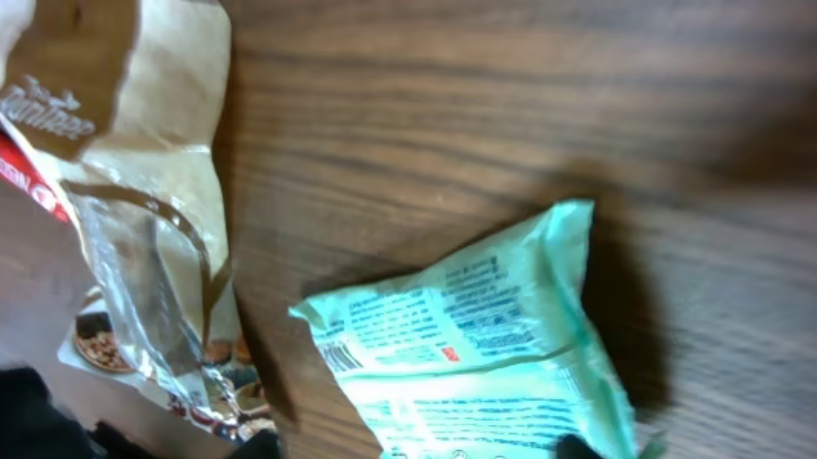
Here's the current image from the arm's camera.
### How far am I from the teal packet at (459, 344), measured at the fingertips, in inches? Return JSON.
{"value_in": 1.8}

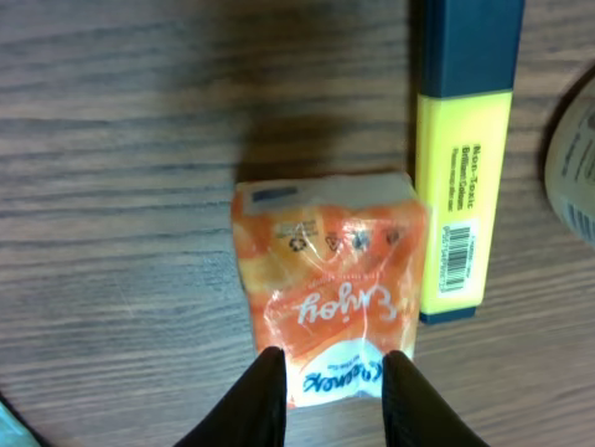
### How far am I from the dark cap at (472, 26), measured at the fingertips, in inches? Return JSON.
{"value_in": 3.4}

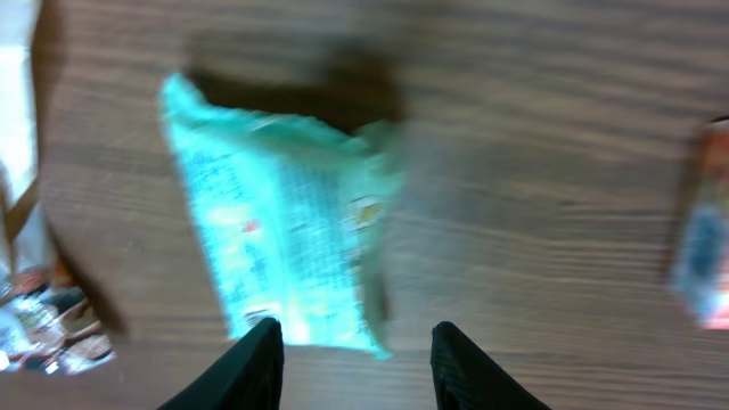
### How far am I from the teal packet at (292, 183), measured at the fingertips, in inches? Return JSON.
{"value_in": 1.9}

